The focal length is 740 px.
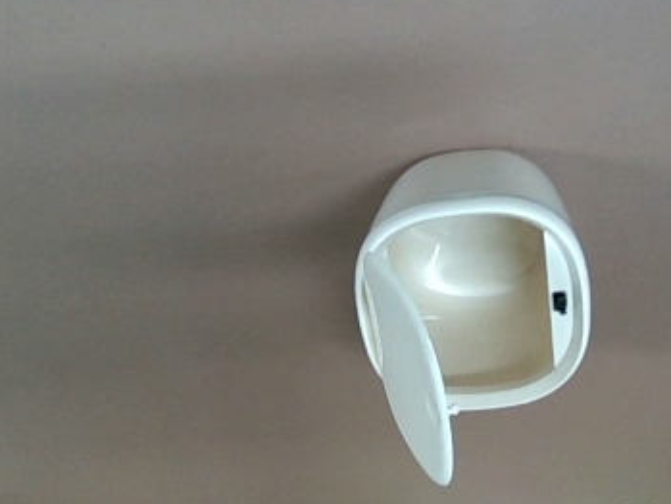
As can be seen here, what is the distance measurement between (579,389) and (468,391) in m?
0.171

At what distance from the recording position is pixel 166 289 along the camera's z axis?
0.602 metres

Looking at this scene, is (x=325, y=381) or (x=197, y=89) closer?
(x=197, y=89)

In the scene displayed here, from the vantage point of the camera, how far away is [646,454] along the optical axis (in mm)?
587

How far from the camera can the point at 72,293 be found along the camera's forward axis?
619mm

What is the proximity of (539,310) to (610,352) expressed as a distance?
4.08 inches

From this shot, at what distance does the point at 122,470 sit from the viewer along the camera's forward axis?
687mm

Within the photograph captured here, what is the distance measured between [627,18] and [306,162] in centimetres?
24.0

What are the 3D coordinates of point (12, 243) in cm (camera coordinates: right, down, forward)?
(-24.4, -0.7, 61.0)

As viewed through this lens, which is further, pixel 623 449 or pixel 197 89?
pixel 623 449

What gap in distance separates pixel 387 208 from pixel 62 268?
290 millimetres

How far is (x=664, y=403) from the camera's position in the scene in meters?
0.565

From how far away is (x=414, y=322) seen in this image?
1.330 feet

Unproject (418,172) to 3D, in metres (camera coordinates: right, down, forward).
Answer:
(0.056, -0.053, 0.494)

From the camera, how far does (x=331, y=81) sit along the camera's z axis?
512 mm

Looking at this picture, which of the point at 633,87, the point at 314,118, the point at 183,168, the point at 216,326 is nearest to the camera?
the point at 633,87

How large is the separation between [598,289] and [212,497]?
0.388 metres

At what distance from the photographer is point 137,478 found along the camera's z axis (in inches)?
27.06

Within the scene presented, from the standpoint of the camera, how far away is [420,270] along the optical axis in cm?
53.5

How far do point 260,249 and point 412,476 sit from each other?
0.784 feet

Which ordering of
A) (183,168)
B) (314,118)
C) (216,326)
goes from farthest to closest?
(216,326), (183,168), (314,118)

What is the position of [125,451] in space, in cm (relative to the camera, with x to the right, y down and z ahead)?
(-17.9, 17.3, 67.7)
